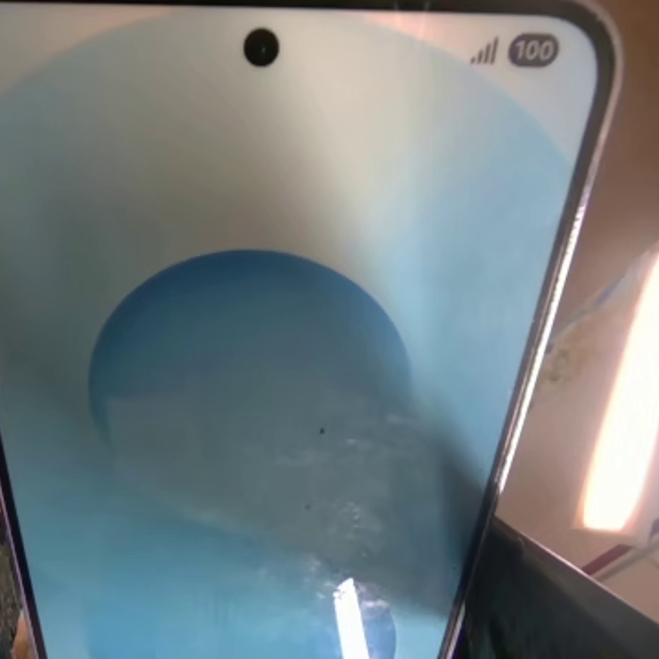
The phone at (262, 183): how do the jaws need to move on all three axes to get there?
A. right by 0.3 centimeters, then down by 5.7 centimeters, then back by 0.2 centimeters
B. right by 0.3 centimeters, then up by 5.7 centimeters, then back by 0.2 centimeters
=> B
